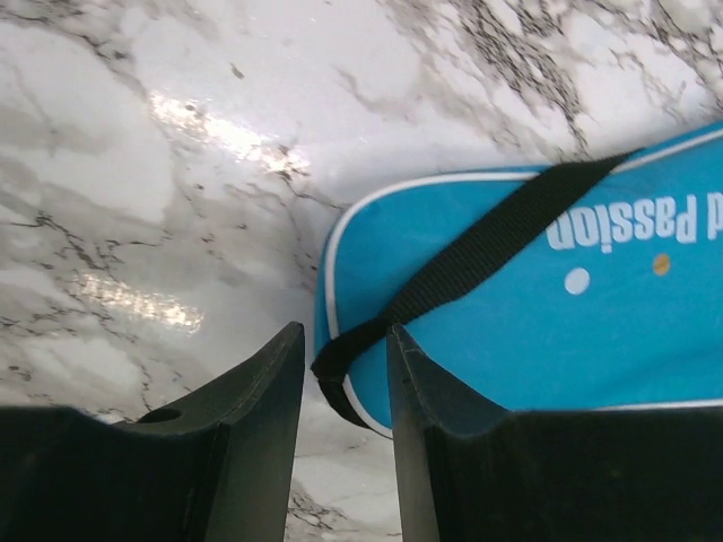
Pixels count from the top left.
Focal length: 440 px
The range offset of the surface at (656,139) beyond the surface at (285,163) is 0.036 m.
The depth of the surface at (591,95) is 0.202 m.
Between the surface at (226,245) and the surface at (682,20), the nearer to the camera turns out to be the surface at (226,245).
The direct distance between the surface at (547,300) and the surface at (105,409) works out to 0.183 m.
The photo places the surface at (105,409) at a depth of 0.177 m.
The distance between the camera and the surface at (547,300) comes out to 0.176 m.
Measured in 3D, the distance from the surface at (656,139) to the surface at (682,20) is 0.054 m.
